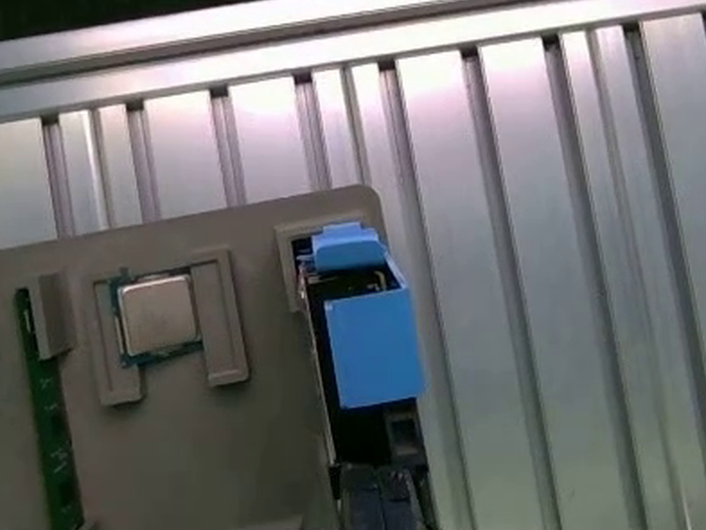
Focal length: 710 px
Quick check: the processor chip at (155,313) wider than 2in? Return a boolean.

False

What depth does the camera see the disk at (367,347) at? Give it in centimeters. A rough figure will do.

17

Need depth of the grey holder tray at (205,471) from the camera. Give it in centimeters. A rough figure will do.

31

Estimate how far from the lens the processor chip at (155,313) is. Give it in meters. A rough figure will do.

0.30

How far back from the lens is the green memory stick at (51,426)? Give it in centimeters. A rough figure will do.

29

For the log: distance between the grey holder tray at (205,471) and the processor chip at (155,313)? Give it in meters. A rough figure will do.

0.07

